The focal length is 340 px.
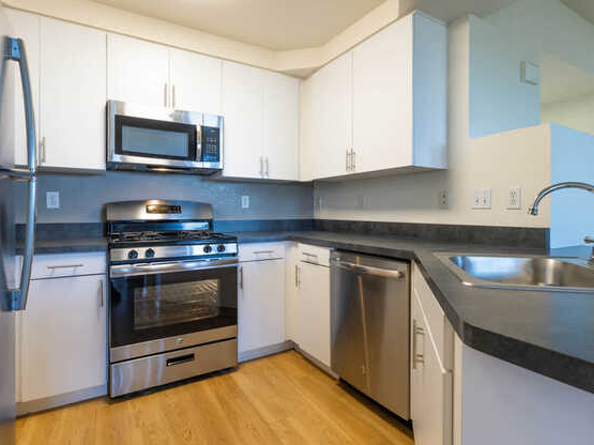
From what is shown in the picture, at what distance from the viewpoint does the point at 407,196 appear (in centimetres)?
241

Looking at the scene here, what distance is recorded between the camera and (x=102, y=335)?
1.95 m

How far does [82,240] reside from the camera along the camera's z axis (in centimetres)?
217

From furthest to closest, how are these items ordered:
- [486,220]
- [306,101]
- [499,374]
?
[306,101] → [486,220] → [499,374]

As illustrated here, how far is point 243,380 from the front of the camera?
2202 mm

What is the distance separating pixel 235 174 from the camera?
2.64m

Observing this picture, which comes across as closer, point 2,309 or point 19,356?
point 2,309

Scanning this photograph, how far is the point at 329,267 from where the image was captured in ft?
7.11

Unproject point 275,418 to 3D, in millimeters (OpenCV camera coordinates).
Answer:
(-113, 1043, 1799)

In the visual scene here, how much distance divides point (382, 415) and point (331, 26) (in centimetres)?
249

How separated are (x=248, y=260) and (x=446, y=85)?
1.75 meters

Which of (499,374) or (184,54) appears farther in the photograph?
(184,54)

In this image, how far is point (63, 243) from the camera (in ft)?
6.50

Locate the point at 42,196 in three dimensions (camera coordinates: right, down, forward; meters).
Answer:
(-1.70, -0.18, 2.28)

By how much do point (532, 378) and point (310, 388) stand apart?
5.76 ft

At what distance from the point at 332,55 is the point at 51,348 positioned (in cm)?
260

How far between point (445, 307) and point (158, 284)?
1.73 metres

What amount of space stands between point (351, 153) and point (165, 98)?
1.34 metres

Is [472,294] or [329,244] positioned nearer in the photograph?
[472,294]

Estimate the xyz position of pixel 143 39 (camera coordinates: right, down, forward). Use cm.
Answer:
(-102, -122, 226)

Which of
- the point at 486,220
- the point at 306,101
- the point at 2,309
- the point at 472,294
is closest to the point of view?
the point at 472,294

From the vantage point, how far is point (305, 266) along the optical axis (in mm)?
2412

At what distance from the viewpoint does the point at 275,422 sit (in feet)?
5.81
